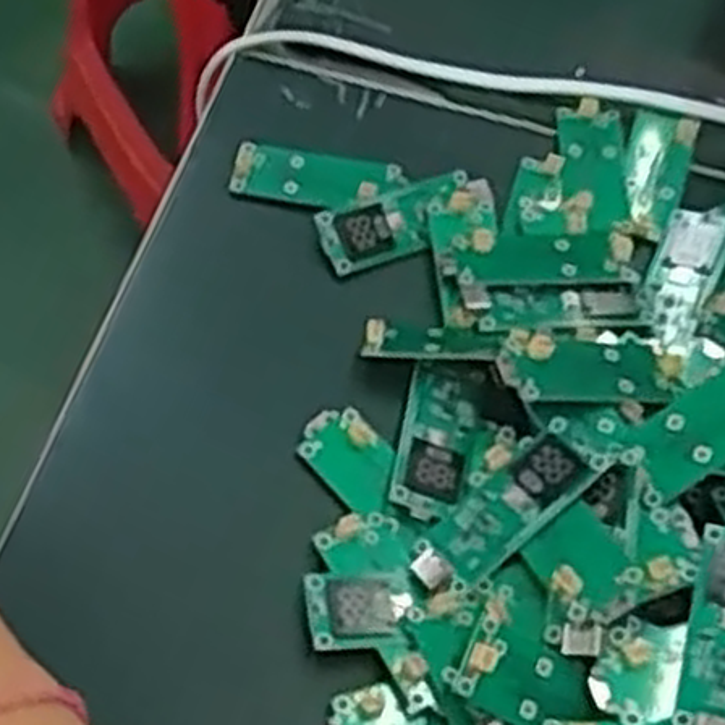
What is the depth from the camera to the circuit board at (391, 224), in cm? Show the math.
Edges: (315, 228), (469, 179)
Physical size across the line of sight ~ 4.6 cm
Apparent size = sqrt((469 - 315)**2 + (228 - 179)**2) = 162 px
Focal length ~ 1250 px
Distance from the camera = focal length * physical size / apparent size = 1250 * 4.6 / 162 = 35.5 cm
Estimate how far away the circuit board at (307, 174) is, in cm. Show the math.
Edges: (235, 156), (405, 183)
Physical size across the line of sight ~ 5.0 cm
Apparent size = sqrt((405 - 235)**2 + (183 - 156)**2) = 172 px
Distance from the camera = focal length * physical size / apparent size = 1250 * 5.0 / 172 = 36.3 cm
